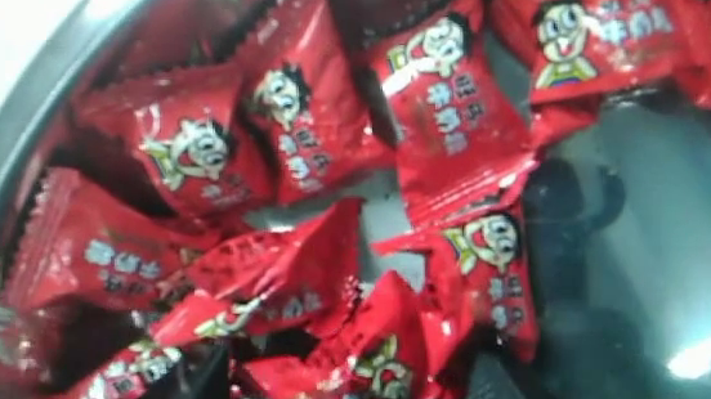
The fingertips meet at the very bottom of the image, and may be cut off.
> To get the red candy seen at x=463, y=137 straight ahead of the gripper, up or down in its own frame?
up
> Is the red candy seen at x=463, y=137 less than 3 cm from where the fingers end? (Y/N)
N
